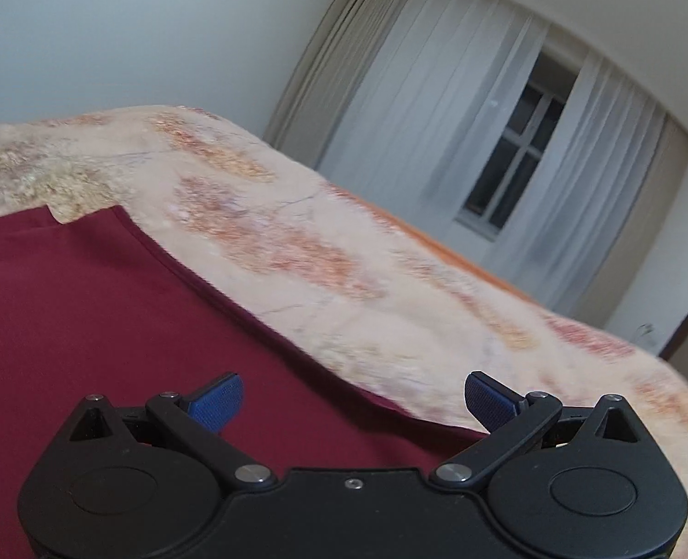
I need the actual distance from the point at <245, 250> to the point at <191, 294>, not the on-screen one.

Around 141mm

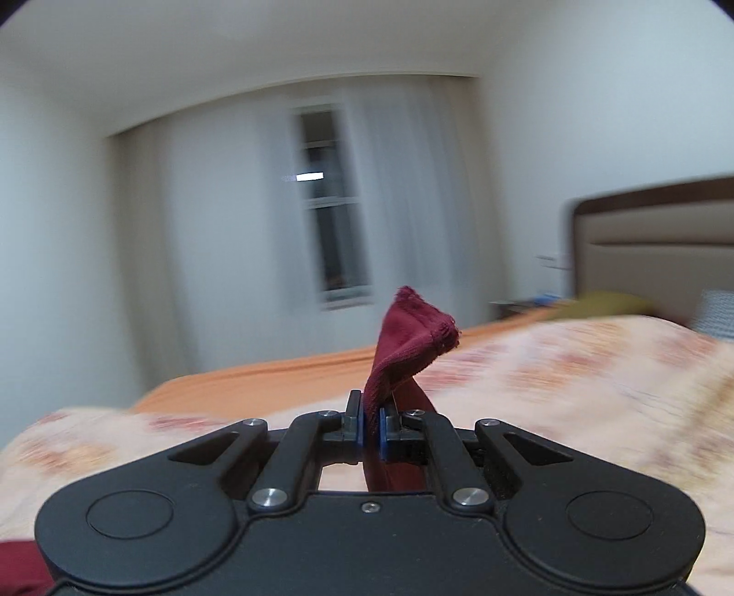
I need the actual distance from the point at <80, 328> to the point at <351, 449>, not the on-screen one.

Around 2509mm

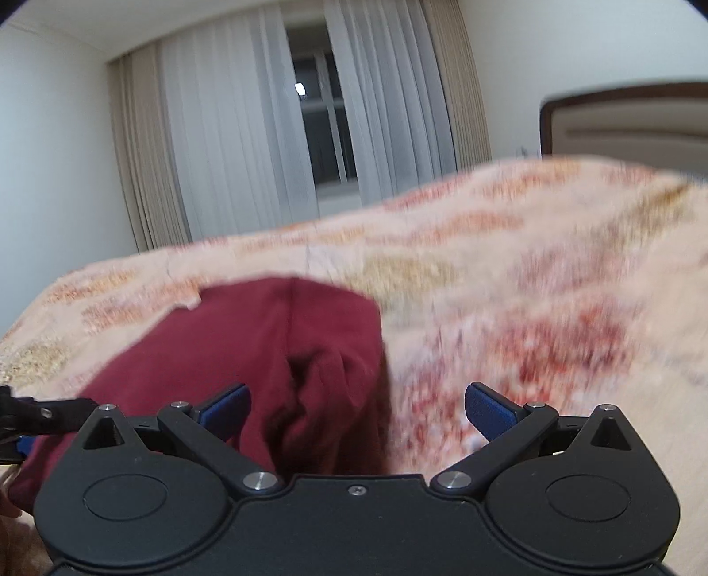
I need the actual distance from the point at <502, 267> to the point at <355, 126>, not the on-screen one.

Around 2499mm

